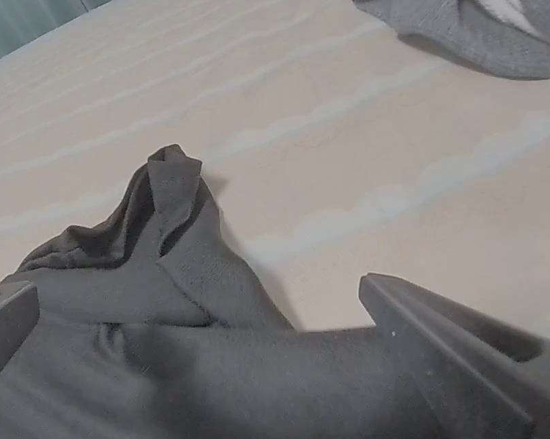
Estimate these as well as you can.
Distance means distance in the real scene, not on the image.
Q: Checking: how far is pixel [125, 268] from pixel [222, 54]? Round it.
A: 9 inches
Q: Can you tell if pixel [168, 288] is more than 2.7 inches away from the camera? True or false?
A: True
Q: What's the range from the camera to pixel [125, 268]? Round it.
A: 6 inches
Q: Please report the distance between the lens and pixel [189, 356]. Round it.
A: 5 inches
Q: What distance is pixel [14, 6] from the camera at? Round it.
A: 40 inches
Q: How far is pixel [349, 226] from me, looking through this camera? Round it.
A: 6 inches
